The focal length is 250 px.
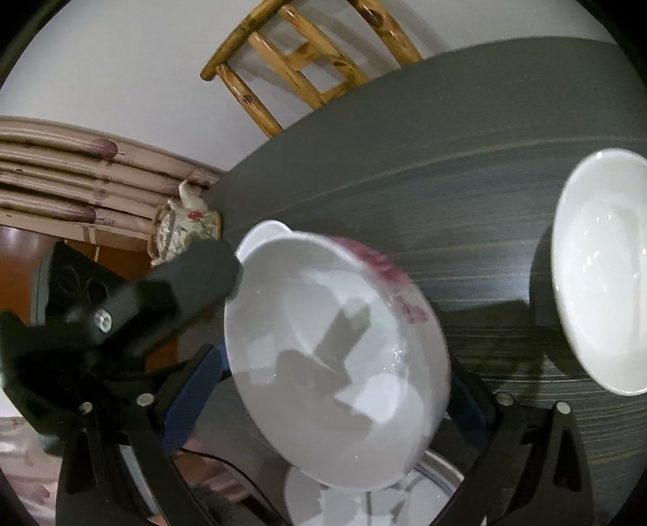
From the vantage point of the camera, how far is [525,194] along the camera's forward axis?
0.126 meters

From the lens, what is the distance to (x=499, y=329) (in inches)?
5.18

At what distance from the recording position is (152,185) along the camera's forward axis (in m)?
0.761

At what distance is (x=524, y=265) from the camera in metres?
0.125

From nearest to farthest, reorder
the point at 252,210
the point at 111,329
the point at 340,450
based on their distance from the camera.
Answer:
the point at 111,329 < the point at 340,450 < the point at 252,210

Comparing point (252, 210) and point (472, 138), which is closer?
point (472, 138)

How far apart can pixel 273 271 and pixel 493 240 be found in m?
0.148

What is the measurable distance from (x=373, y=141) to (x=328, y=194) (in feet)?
0.251

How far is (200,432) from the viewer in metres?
0.424

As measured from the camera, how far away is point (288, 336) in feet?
0.492

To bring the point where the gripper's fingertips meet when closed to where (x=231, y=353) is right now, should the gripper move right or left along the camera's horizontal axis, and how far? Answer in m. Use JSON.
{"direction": "left", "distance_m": 0.055}

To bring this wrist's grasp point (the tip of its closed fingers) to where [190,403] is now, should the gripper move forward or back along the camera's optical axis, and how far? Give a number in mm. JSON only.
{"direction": "back", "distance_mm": 56}

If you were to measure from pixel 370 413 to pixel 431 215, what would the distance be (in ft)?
0.486

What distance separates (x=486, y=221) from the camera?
147 mm

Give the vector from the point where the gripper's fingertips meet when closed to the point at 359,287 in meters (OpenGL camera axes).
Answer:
(0.019, 0.030, -0.003)

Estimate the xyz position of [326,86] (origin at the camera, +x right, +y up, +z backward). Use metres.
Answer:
(0.011, 0.434, -0.455)

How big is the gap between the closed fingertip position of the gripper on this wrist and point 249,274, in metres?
0.055

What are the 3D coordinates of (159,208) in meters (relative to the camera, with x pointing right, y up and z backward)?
(-0.359, 0.147, -0.453)

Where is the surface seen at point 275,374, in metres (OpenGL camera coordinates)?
(-0.028, -0.061, -0.144)

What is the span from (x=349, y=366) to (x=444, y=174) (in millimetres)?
163

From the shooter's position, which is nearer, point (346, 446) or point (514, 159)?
point (346, 446)

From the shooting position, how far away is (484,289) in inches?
5.65

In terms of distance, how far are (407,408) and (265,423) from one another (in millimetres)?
81

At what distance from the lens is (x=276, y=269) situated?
0.134 meters

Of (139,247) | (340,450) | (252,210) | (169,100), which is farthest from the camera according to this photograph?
(139,247)

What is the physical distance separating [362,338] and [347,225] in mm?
132

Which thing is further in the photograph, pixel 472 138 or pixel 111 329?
pixel 472 138
